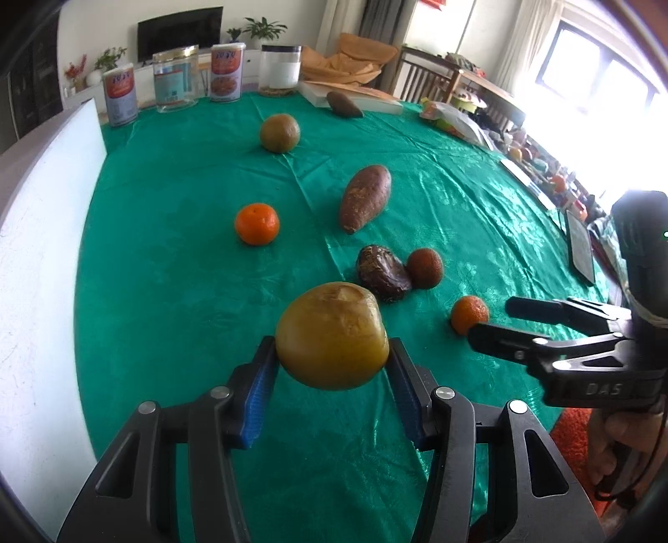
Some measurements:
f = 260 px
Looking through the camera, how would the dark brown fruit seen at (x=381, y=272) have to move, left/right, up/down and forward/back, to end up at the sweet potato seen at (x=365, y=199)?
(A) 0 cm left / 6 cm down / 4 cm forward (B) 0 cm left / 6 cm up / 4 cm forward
B
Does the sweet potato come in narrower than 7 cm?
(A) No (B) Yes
B
